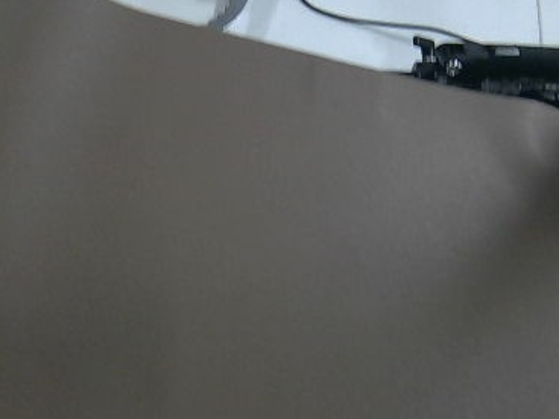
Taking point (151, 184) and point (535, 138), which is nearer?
point (151, 184)

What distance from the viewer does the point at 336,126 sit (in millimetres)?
387

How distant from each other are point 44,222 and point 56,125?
5.4cm

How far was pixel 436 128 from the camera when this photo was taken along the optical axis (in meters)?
0.401

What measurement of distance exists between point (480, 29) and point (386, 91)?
0.824 ft

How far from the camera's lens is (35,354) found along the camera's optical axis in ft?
0.962

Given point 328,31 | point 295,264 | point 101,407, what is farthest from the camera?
point 328,31

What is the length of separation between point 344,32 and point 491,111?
19.5cm

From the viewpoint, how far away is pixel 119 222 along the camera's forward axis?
33.1cm

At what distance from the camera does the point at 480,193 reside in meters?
0.384

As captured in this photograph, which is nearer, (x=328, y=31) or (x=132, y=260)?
(x=132, y=260)

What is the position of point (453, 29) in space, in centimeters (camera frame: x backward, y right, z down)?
(-60.7, 14.9, -15.4)

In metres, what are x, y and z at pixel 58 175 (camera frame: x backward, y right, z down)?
(-0.337, -0.104, -0.016)

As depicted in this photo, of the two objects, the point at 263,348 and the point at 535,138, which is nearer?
the point at 263,348

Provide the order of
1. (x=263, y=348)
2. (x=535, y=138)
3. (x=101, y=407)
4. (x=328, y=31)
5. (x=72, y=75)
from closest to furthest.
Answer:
(x=101, y=407) → (x=263, y=348) → (x=72, y=75) → (x=535, y=138) → (x=328, y=31)

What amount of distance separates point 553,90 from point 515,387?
0.259 m

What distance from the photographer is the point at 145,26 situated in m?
0.395

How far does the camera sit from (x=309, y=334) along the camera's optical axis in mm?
322

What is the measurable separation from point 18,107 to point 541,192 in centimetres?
28.0

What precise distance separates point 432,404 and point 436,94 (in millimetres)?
185

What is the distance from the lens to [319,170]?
1.214 ft

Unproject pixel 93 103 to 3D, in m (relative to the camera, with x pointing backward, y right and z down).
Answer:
(-0.362, -0.094, -0.053)

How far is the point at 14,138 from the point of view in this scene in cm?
34.2
